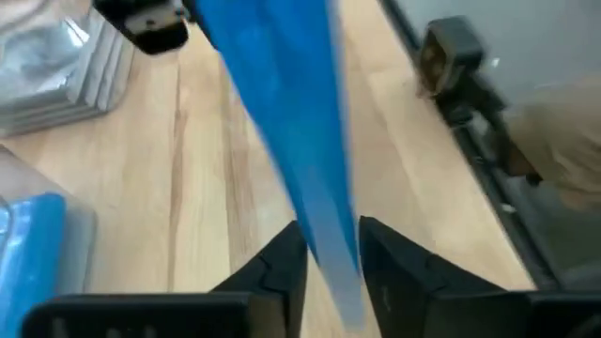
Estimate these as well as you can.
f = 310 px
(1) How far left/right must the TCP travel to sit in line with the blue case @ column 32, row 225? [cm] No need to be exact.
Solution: Left by 21 cm
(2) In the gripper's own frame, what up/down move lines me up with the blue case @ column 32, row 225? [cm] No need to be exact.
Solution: Down by 6 cm
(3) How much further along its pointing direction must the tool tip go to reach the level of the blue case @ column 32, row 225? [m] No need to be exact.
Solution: Around 0.10 m
